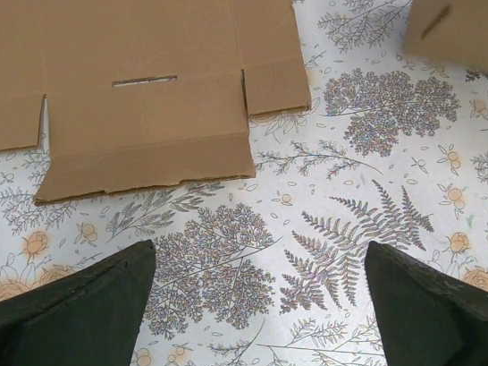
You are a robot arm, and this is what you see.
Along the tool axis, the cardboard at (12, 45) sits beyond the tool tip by 25.9 centimeters.
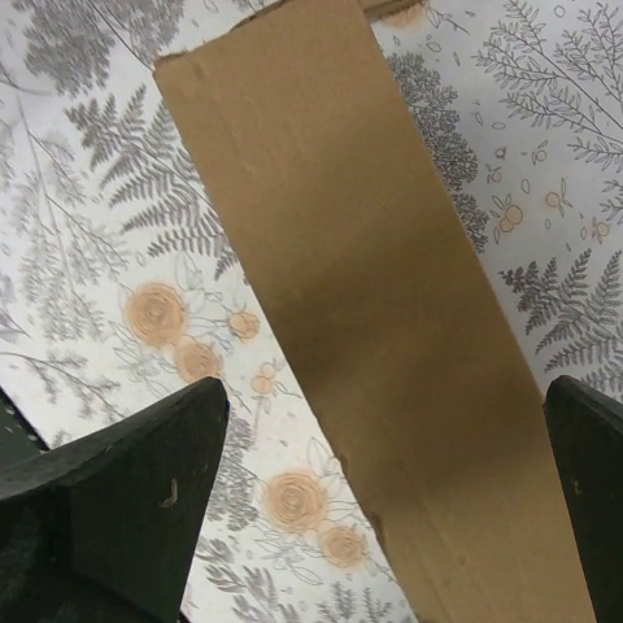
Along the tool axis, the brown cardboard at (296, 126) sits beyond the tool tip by 5.7 centimeters.
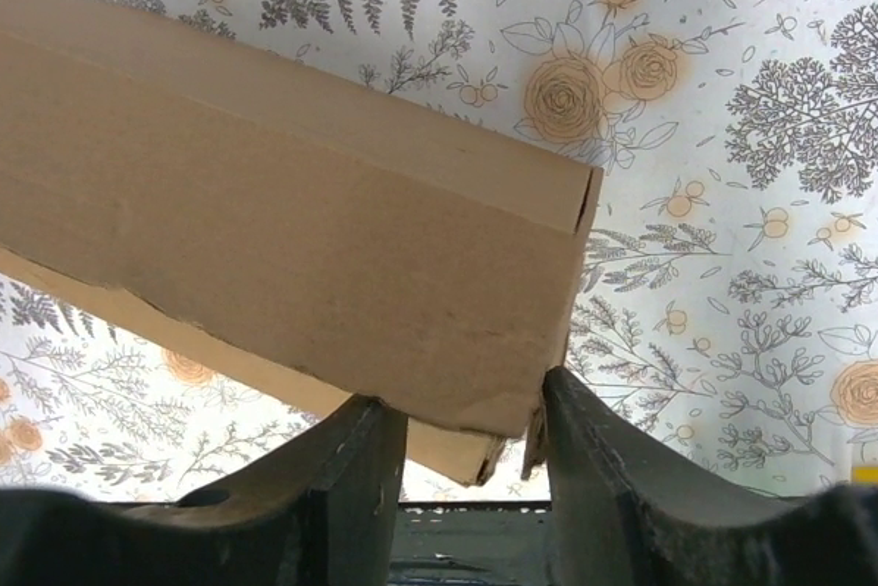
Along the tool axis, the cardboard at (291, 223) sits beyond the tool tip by 3.2 centimeters.
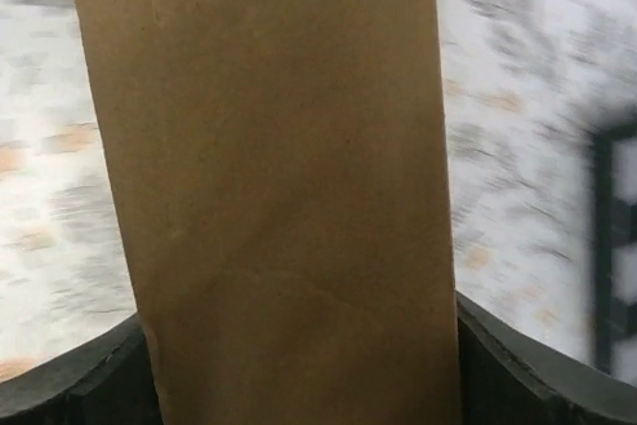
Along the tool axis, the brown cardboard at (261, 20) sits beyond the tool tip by 0.9 centimeters.
